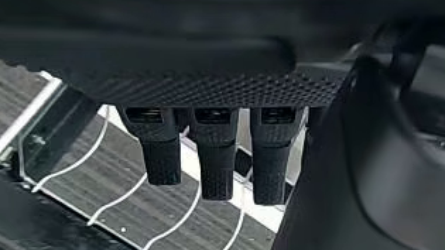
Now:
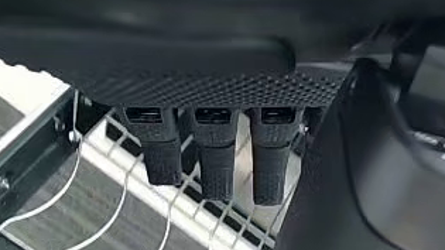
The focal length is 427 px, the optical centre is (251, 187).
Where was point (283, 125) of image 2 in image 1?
on the gripper
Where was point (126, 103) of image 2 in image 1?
on the gripper
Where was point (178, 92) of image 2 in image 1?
on the gripper
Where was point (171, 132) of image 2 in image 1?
on the gripper
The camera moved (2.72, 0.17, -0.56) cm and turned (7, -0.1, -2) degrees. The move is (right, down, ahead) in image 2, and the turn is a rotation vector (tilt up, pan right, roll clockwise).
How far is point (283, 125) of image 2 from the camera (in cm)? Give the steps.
Match in image 1: it moves with the camera, so can't triangulate
Estimated depth ≈ 13.7 cm
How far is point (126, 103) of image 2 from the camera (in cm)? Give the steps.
Match in image 1: it moves with the camera, so can't triangulate
Estimated depth ≈ 9.5 cm
